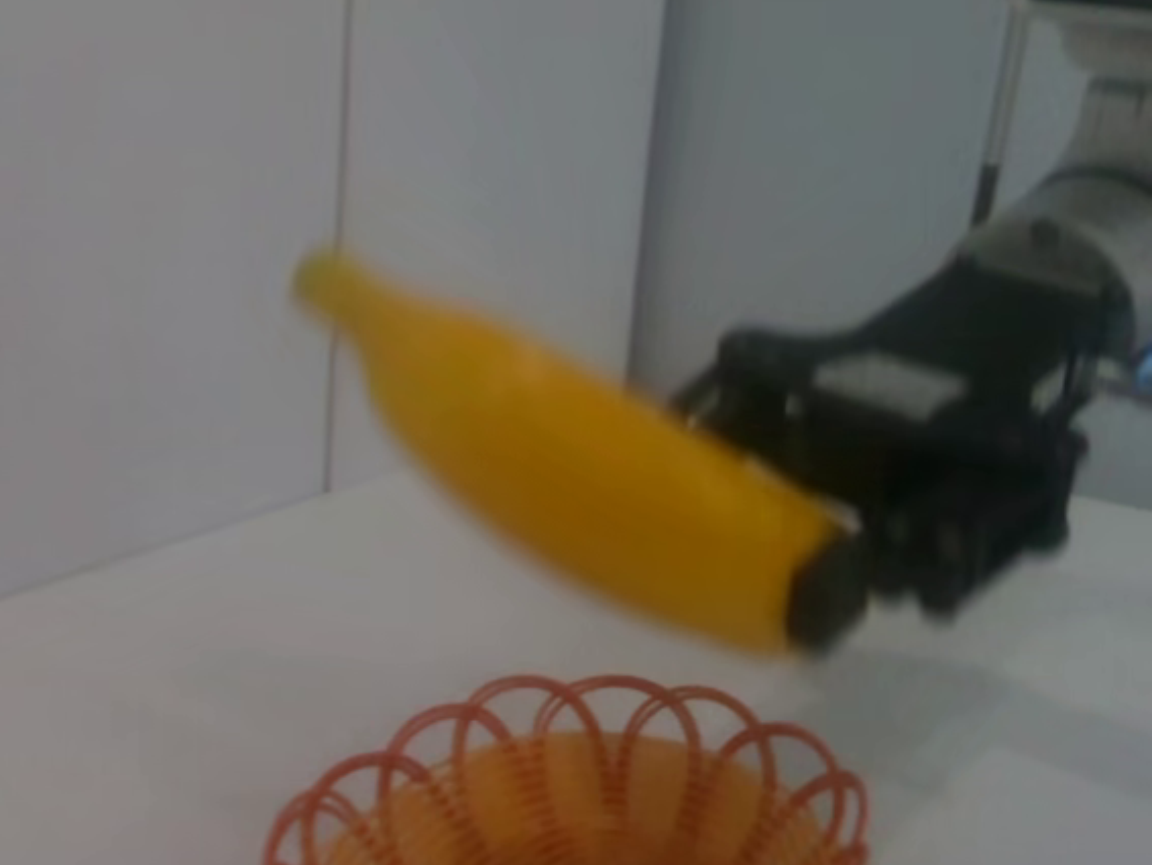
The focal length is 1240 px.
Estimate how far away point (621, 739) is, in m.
0.37
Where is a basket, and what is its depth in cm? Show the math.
Pixel: (566, 796)
Edges: (320, 780), (859, 780)
Apparent size = 859 - 320 = 539 px
Physical size ~ 14.0 cm
Distance = focal length * physical size / apparent size = 1240 * 14.0 / 539 = 32.2 cm
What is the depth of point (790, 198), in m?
0.89
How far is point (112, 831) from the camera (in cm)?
36.9
